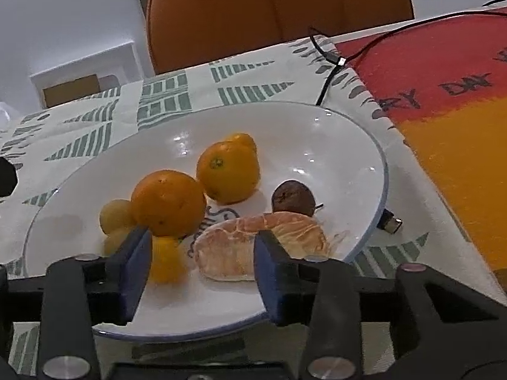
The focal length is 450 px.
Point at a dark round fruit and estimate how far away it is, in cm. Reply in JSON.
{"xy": [290, 196], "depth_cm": 24.1}
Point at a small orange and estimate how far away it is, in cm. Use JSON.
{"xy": [169, 204], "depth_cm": 25.7}
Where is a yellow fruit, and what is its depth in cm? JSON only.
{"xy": [169, 267], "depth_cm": 23.4}
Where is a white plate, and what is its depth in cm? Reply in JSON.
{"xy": [317, 147], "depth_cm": 28.1}
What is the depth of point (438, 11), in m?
1.178
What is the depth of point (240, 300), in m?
0.210
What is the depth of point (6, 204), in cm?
38.0
